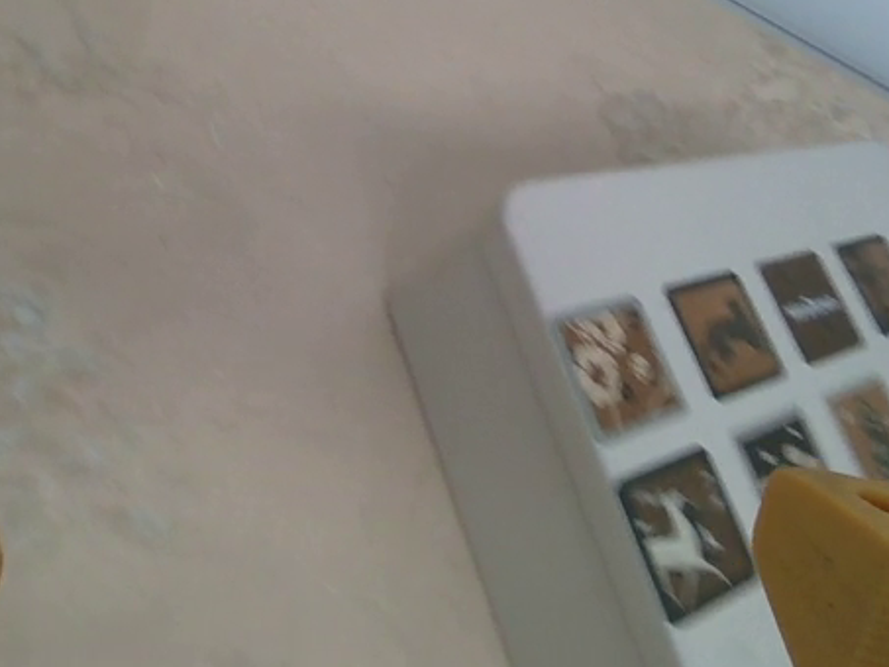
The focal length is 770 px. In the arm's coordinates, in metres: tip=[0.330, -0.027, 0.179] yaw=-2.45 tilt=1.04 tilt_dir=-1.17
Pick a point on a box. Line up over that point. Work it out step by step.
Box: at (723, 414)
Going straight down, the gripper lands at: (119, 595)
Error right in the picture ≈ 0.161 m
Error up in the picture ≈ 0.051 m
Picture right, in the arm's axes = (cos(yaw), sin(yaw)) = (cos(-2.45), sin(-2.45)) = (-0.770, -0.638)
Picture up, in the arm's axes = (-sin(yaw), cos(yaw)) = (0.638, -0.770)
Move = error right × picture right + error up × picture up = 0.161 × (-0.770, -0.638) + 0.051 × (0.638, -0.770) = (-0.091, -0.142) m
Goal = tip + move = (0.330, -0.027) + (-0.091, -0.142) = (0.239, -0.169) m
Distance to move = √((-0.091)² + (-0.142)²) = 0.169 m
Lined up before moving (within 0.02 m)? 0.169 ≥ 0.02, so no
